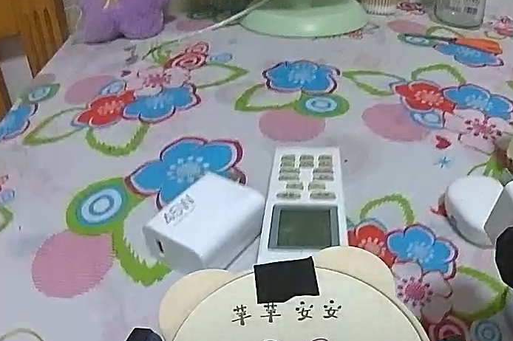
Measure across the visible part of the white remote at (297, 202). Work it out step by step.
Actual span ≈ 4.3 cm
Edges: (265, 205), (343, 200)
Span in the image = √((343 − 265)² + (205 − 200)²) = 78 px
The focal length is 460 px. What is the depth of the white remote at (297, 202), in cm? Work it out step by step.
Distance from the camera = focal length × actual span ÷ span in the image = 460 × 4.3 ÷ 78 = 25.4 cm
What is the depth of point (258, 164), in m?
0.320
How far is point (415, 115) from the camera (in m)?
0.375
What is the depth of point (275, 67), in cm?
45.3
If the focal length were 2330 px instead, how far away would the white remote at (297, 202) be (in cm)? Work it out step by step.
Distance from the camera = focal length × actual span ÷ span in the image = 2330 × 4.3 ÷ 78 = 128.4 cm
